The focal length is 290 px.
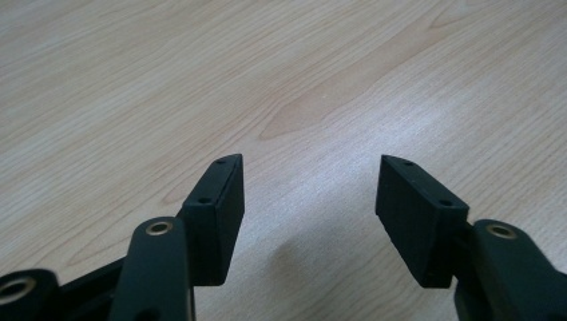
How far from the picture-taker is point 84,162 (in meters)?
0.168

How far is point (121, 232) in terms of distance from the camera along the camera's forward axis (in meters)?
0.140

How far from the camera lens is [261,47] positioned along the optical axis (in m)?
0.197

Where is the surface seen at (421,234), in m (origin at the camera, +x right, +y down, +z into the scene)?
(0.035, 0.019, 0.074)

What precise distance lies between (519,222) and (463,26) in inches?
4.88

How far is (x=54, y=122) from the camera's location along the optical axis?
19.3 cm

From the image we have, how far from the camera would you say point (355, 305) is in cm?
10.7

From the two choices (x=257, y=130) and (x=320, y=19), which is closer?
(x=257, y=130)

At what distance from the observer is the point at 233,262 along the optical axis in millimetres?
123

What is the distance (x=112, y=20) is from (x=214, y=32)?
10.9cm

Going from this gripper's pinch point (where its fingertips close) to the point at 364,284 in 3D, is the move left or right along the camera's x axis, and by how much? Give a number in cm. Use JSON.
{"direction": "right", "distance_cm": 2.1}

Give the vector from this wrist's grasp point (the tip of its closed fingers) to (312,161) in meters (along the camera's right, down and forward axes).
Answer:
(0.004, -0.007, 0.029)

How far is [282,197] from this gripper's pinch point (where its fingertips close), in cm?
2.5

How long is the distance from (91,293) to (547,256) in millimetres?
144

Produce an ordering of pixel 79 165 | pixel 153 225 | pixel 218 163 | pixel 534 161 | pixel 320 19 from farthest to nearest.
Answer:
pixel 320 19 > pixel 79 165 > pixel 534 161 > pixel 218 163 > pixel 153 225

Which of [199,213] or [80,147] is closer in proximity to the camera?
[199,213]

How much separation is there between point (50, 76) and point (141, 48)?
0.075 meters

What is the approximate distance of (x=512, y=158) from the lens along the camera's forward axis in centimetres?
12.6

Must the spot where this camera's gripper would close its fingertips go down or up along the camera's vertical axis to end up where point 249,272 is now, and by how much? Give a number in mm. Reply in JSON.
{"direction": "down", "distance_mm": 38}

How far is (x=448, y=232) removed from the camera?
69 mm

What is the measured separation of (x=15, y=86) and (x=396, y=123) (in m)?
0.279

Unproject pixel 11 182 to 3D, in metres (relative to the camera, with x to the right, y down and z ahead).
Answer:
(-0.160, 0.013, 0.170)

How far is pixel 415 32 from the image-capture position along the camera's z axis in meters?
0.179

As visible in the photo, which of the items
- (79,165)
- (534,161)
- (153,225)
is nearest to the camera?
(153,225)

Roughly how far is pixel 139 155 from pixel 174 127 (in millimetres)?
25

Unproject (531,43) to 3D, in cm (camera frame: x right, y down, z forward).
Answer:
(13.6, -6.4, 15.8)

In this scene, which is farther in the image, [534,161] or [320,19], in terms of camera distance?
[320,19]
